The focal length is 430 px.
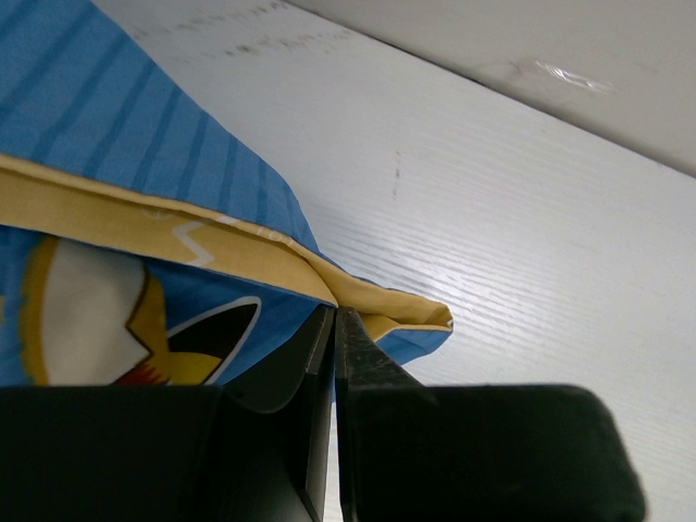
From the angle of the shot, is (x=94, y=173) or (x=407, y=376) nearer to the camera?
(x=407, y=376)

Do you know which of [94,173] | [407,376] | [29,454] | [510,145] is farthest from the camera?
[510,145]

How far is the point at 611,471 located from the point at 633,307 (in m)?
0.236

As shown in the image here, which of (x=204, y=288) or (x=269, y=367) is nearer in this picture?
(x=269, y=367)

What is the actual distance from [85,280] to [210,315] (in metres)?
0.045

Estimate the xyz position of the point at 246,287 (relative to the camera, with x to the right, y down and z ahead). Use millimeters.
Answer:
(-42, 8, 170)

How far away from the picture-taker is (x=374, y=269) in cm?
20.2

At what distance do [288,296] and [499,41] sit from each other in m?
0.146

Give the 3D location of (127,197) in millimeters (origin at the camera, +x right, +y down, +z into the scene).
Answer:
(-70, -22, 132)

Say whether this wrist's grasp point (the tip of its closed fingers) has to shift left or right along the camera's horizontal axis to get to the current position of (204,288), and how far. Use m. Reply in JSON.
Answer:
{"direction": "left", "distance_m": 0.051}

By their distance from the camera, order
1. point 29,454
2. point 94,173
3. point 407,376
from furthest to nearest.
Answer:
point 94,173
point 407,376
point 29,454

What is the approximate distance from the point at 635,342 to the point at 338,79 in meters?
0.205

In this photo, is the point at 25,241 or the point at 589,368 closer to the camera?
the point at 25,241

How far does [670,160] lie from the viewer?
0.765 ft

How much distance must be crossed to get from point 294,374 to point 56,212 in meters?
0.100

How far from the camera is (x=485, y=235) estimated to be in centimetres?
21.2

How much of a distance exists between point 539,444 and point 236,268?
4.96 inches

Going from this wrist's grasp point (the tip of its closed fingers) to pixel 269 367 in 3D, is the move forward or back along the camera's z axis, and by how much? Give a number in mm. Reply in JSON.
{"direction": "back", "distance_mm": 59}

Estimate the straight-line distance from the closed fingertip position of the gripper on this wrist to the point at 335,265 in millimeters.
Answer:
20

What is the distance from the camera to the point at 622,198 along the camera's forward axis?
22.8 cm

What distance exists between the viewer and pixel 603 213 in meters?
0.225

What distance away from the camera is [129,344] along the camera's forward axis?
151mm

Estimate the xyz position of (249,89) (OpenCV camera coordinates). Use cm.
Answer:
(-4.7, -8.2, 19.5)

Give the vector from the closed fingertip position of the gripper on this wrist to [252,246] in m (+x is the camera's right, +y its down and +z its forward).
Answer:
(-0.029, -0.024, 0.000)

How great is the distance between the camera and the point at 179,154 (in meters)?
0.153

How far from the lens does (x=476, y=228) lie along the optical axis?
21.2 cm

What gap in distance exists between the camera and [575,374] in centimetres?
21.8
